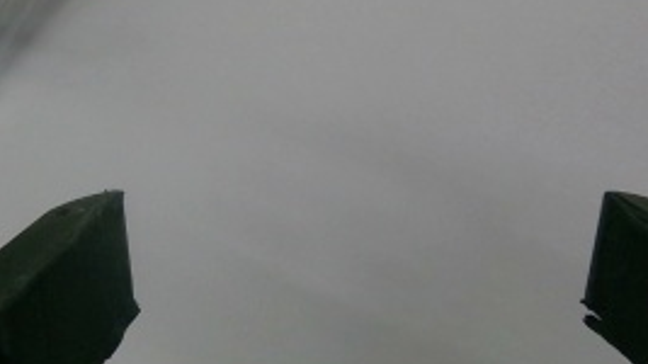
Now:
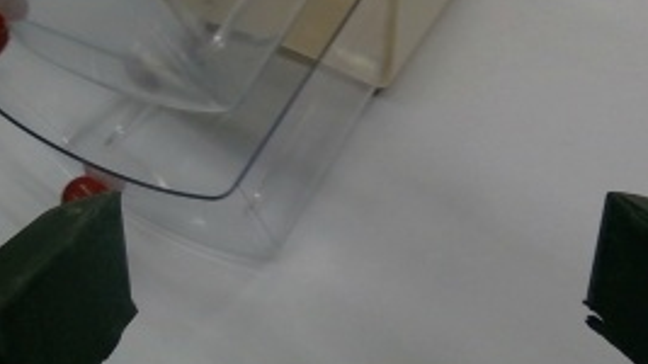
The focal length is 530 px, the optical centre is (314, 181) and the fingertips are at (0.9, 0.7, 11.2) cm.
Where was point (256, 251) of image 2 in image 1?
out of view
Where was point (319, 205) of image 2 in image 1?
[21, 60]
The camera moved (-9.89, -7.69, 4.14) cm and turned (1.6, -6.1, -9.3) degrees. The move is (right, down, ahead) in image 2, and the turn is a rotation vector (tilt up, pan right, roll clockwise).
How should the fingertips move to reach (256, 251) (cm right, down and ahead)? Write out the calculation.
In image 1: out of view, so can't triangulate
Depth ≈ 20.3 cm
Right of the camera = (x - centre x) · depth / focal length = (256 - 314) · 20.3 / 530 = -2.2 cm
Down from the camera = (y - centre y) · depth / focal length = (251 - 181) · 20.3 / 530 = 2.7 cm
Offset = (right, down, depth) - fingertips = (-2.2, 2.7, 20.3) - (0.9, 0.7, 11.2) = (-3.1, 2.0, 9.1) cm
Between the fingers? no
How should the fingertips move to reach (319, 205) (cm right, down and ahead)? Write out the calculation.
In image 1: (21, 60)
Lens distortion: small
Corrected for the turn = (21, 60) rotated by (-1.6, 6.1, 9.3) degrees = (113, 42)
Disparity in x = 113 - 319 = -206 px
Pixels from centre = 113 - 314 = -201 px
Depth = (focal length · move right - pixels from centre · move ahead) / disparity = (530 · (-9.89) - (-201) · 4.14) / (-206) = (-5241.7 - (-832.14)) / (-206) = -4409.56 / (-206) = 21.4 cm
Right of the camera = (x - centre x) · depth / focal length = (319 - 314) · 21.4 / 530 = 0.2 cm
Down from the camera = (y - centre y) · depth / focal length = (205 - 181) · 21.4 / 530 = 1.0 cm
Offset = (right, down, depth) - fingertips = (0.2, 1.0, 21.4) - (0.9, 0.7, 11.2) = (-0.7, 0.3, 10.2) cm
Between the fingers? no
